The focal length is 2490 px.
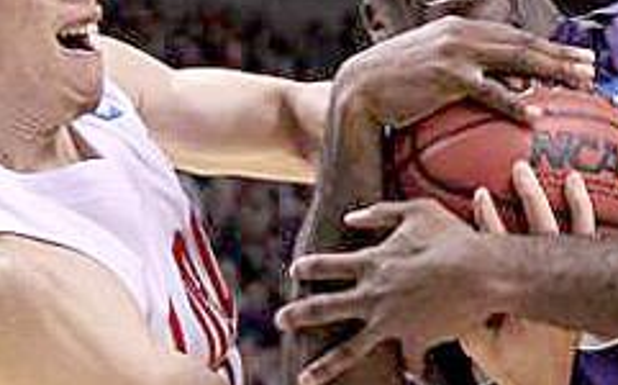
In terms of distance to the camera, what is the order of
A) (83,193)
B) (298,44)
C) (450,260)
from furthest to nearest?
(298,44)
(83,193)
(450,260)

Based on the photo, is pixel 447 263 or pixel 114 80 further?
pixel 114 80

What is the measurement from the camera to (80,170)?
3.21 metres

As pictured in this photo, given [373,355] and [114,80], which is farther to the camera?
[114,80]

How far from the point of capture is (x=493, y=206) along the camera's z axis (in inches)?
107

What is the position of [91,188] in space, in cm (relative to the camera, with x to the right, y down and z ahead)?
(-28, 0, 320)

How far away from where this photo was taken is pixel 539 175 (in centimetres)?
274

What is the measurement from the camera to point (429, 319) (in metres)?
2.70

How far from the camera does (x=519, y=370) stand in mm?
2916

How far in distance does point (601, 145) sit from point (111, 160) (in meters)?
0.77

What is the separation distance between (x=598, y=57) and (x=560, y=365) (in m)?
0.45

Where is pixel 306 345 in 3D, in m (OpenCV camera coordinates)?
(0.00, 0.17, 2.82)

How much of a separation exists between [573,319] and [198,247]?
79cm

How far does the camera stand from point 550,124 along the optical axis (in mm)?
2753

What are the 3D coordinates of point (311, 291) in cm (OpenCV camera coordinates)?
(0, 11, 282)

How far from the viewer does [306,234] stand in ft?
9.39

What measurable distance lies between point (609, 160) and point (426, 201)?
22 centimetres

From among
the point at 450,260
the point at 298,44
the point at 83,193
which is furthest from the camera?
the point at 298,44

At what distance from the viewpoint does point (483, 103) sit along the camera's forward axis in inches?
108

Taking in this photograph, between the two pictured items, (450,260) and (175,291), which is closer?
(450,260)

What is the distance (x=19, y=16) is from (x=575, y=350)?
83 cm

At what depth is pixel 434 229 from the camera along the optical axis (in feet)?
8.87

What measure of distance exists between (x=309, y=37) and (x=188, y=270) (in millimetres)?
15484
